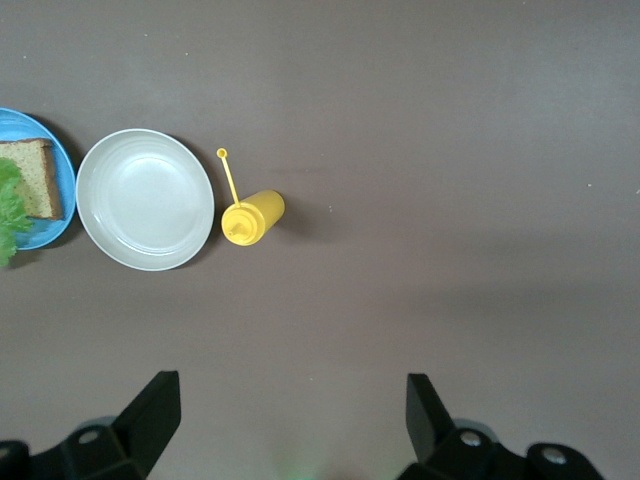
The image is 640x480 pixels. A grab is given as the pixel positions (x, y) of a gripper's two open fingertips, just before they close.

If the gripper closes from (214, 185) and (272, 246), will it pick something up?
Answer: Yes

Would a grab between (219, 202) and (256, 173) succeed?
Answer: Yes

